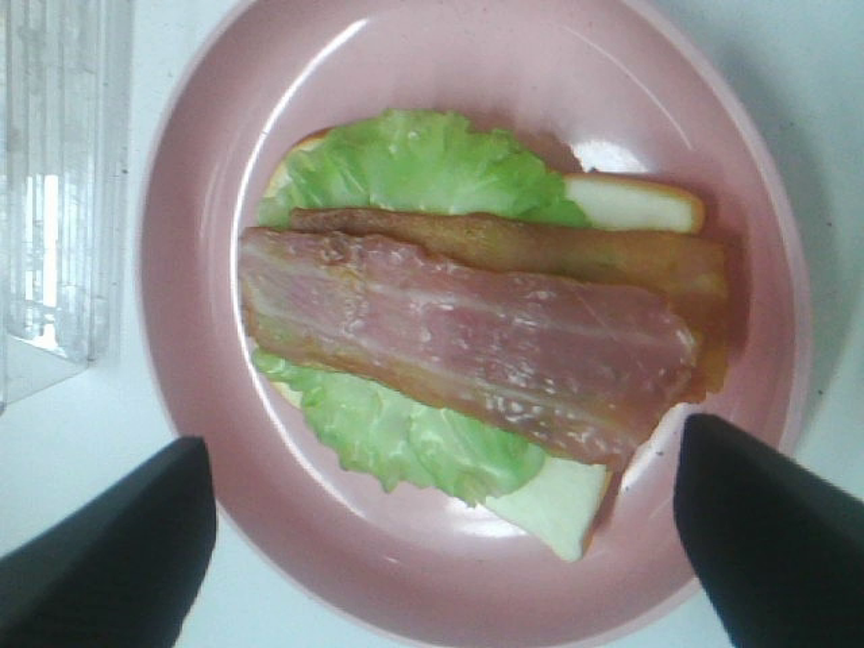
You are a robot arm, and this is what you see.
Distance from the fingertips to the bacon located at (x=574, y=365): 7 cm.
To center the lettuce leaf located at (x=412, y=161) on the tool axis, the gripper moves 0 cm left and 4 cm up.
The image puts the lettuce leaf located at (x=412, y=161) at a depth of 19 cm.
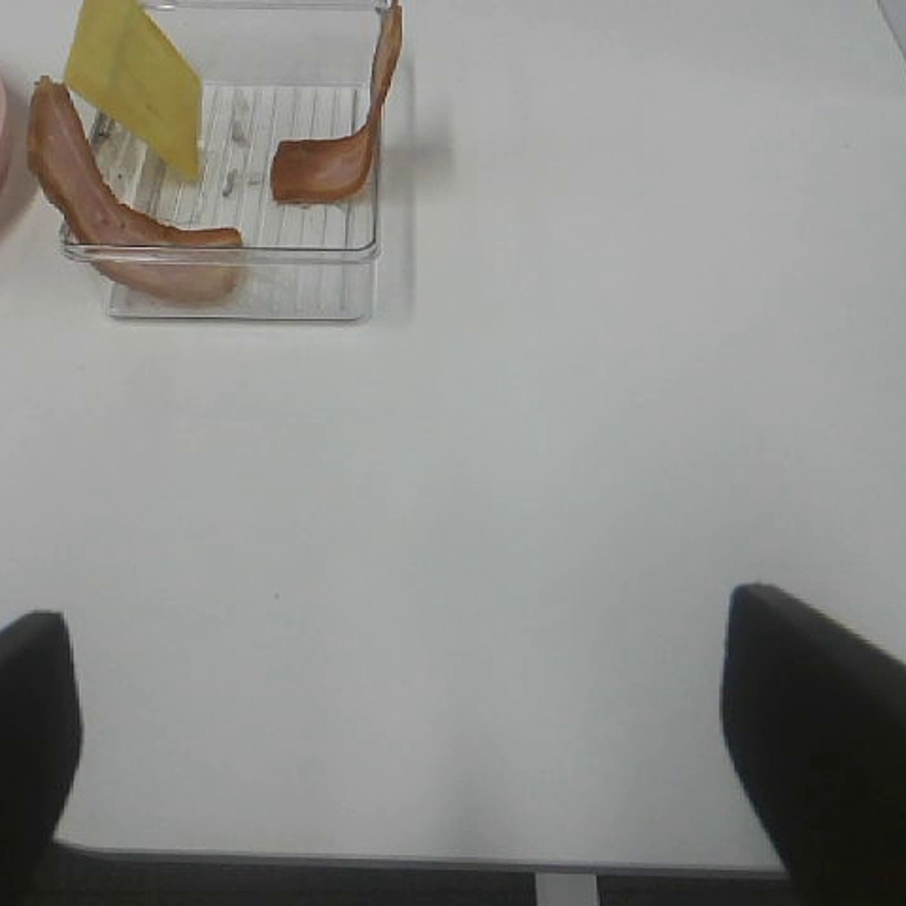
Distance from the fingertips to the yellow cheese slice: 41 cm.
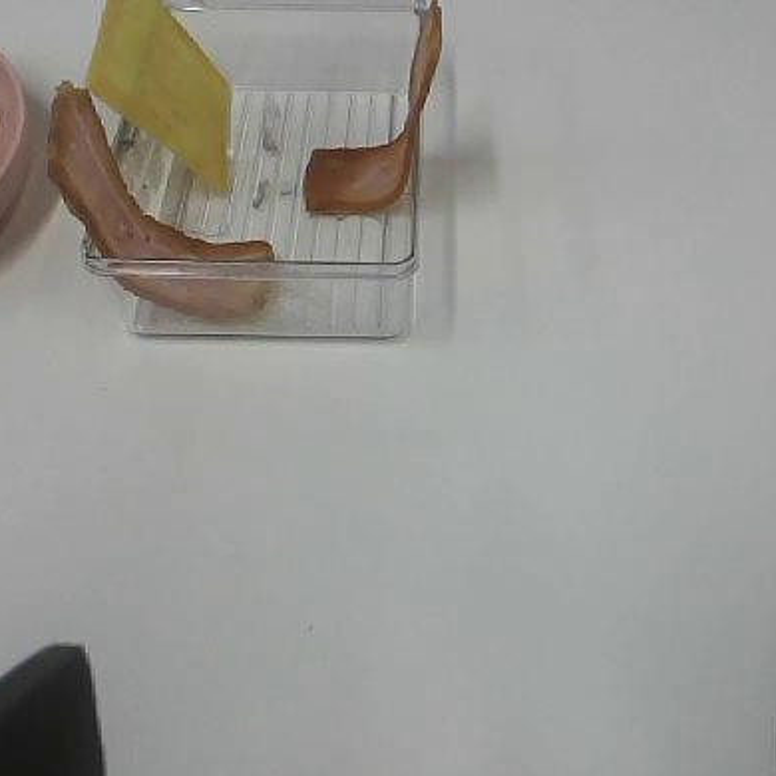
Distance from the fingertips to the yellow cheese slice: 41 cm.
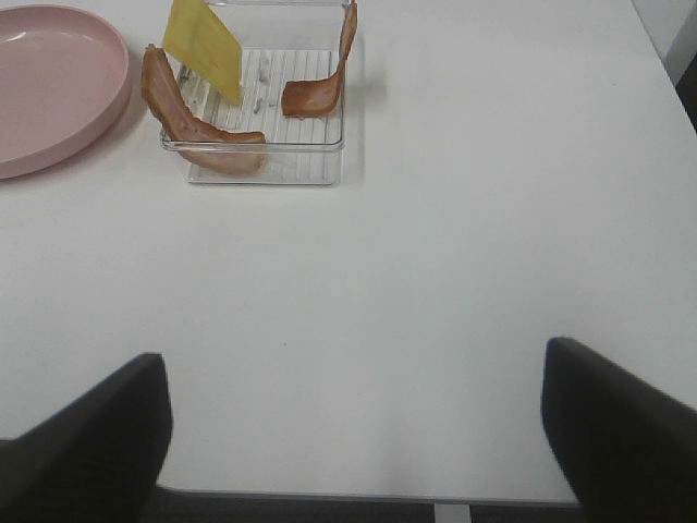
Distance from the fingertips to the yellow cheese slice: 41 cm.
